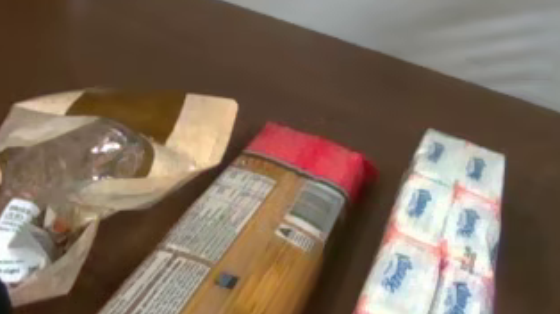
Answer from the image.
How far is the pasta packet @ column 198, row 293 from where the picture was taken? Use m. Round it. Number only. 0.28
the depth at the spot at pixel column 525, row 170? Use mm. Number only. 478
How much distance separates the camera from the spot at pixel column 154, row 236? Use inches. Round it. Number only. 14
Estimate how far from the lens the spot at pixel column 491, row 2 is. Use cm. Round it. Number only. 56
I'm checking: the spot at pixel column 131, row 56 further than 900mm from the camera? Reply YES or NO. NO
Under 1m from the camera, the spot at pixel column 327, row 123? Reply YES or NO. YES
